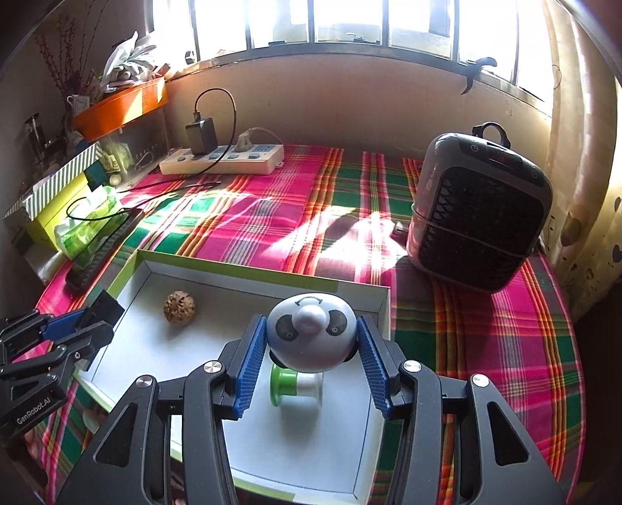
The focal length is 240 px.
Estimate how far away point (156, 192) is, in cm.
35.3
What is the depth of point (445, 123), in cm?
35.1
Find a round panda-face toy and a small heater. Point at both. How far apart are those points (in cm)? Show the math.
Round panda-face toy: at (311, 336), depth ≈ 10.4 cm
Small heater: at (482, 214), depth ≈ 13.9 cm
Offset in the image plane ≈ 14.2 cm
Depth offset = 13.9 − 10.4 = 3.5 cm
Total distance = √(offset in the image plane² + depth offset²) = √(14.2² + 3.5²) = 14.6 cm
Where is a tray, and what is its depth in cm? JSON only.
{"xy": [249, 276], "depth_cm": 18.4}
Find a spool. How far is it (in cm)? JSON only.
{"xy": [296, 389], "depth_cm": 12.8}
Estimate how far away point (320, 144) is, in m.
0.458
